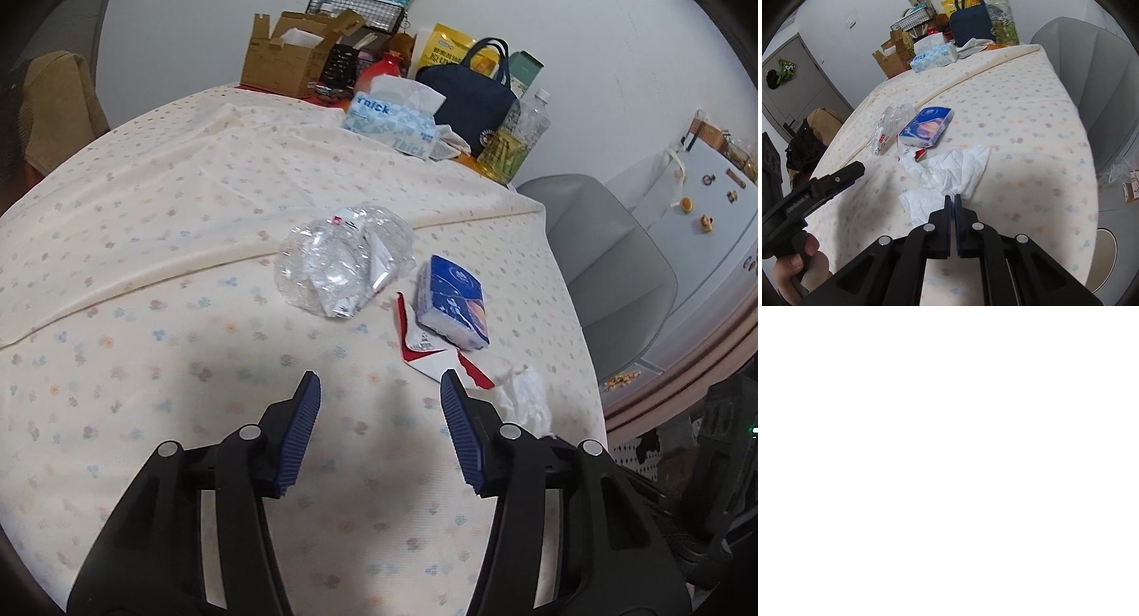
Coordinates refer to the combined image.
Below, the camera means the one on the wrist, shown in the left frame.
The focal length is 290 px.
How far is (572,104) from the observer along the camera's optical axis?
650 millimetres

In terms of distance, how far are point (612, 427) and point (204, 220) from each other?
1.731 metres

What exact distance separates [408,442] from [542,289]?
270mm

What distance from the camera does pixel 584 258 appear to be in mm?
545

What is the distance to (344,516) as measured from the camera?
113 mm

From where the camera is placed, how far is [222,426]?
0.385ft

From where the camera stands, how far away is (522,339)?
24.5cm

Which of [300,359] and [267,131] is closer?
[300,359]

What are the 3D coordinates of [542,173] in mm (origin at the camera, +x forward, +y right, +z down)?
(876, 604, -482)

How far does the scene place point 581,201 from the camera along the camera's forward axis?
54.0cm

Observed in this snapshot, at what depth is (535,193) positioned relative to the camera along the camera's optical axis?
22.62 inches

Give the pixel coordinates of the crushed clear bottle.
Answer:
(341, 265)

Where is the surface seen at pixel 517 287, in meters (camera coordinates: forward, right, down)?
(0.296, 0.154, -0.019)

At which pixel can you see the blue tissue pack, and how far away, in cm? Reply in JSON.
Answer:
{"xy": [453, 303], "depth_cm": 19.0}

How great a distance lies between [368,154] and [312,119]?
12.1 centimetres

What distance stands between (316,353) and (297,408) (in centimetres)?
7.9

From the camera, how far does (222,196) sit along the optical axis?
8.10 inches

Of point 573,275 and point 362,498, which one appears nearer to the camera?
point 362,498

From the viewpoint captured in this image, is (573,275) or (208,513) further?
(573,275)
